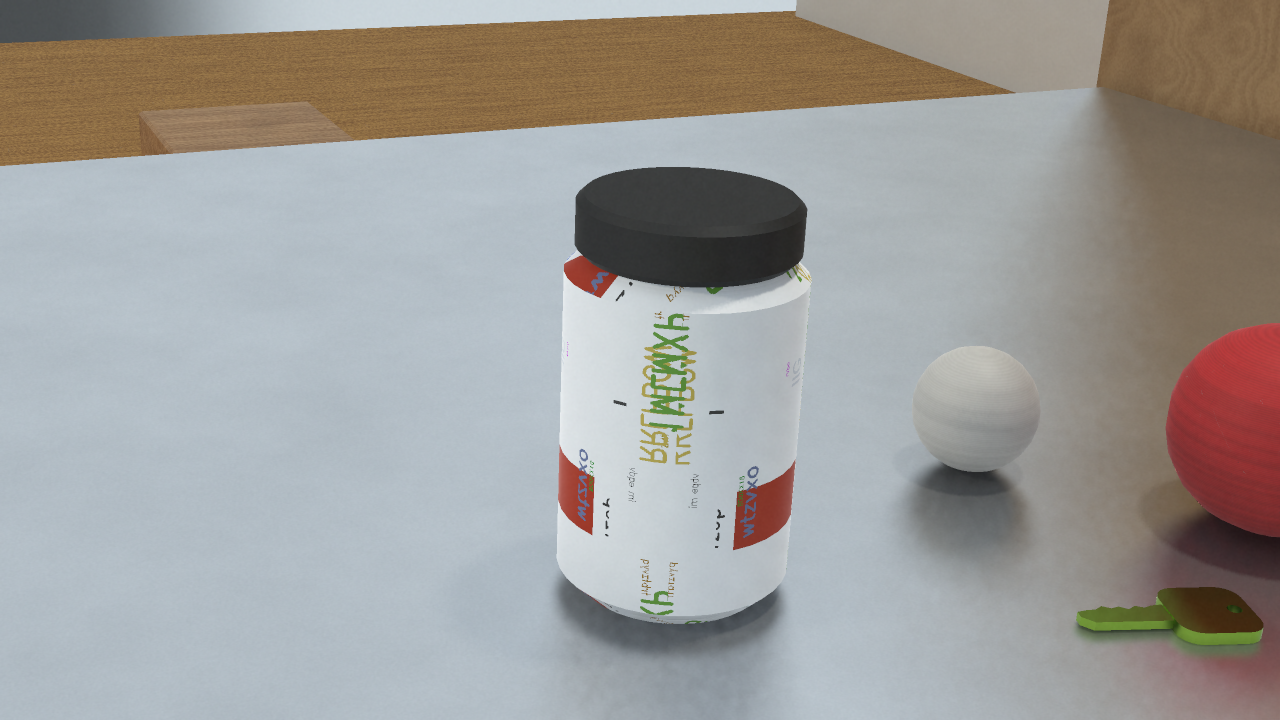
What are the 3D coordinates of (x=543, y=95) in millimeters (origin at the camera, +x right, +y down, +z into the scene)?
(-247, -677, 4020)

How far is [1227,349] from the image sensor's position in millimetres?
455

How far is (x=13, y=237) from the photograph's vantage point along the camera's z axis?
67.9 centimetres

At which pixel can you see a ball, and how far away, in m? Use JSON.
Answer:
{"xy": [976, 408], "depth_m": 0.477}

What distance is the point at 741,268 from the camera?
1.213 ft

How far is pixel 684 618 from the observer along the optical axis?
0.401 meters

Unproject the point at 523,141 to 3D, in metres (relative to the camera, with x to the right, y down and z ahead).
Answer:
(-0.065, -0.122, 0.874)

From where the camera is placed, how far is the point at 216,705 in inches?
14.37

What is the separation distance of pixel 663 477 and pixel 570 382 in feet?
0.112

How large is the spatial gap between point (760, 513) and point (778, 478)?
0.010 metres

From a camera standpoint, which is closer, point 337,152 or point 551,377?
point 551,377

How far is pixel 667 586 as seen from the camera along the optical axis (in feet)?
1.298

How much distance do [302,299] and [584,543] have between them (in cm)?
25.9

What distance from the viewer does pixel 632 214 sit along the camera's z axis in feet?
1.221

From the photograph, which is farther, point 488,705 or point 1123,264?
point 1123,264

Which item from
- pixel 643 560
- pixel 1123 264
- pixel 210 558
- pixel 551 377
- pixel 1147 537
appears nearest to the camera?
pixel 643 560

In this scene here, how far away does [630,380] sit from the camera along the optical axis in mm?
378

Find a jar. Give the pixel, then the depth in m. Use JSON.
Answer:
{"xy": [681, 391], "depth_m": 0.376}

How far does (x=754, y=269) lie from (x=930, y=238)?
1.248ft
